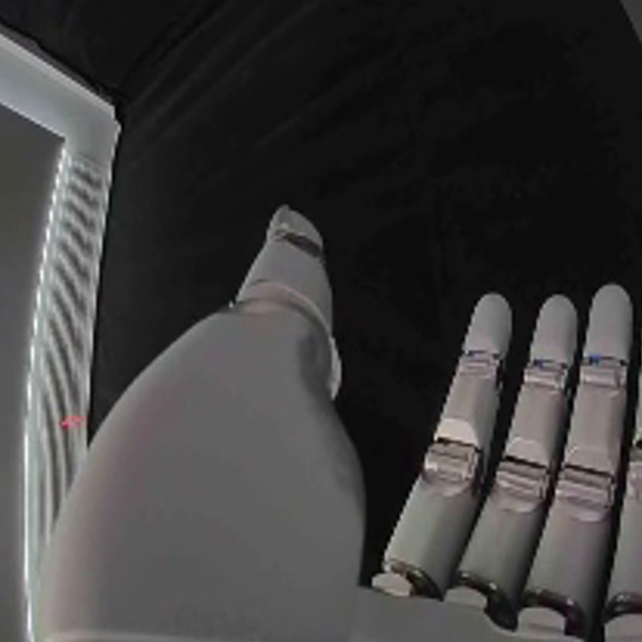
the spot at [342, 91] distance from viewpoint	80 cm
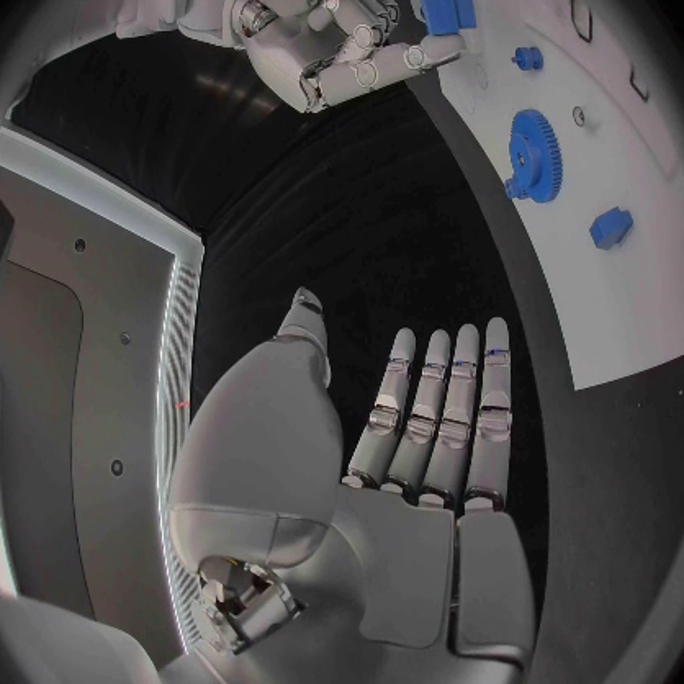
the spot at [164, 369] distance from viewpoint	104 cm
